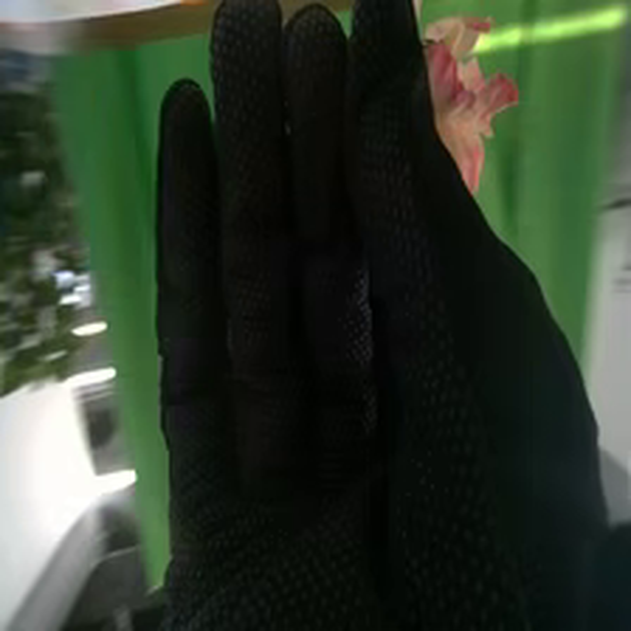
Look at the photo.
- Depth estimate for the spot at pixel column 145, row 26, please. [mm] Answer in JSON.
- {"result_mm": 305}
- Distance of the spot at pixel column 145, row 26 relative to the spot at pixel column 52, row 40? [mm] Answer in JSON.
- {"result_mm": 84}
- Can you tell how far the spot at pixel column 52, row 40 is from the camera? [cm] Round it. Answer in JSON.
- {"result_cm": 30}
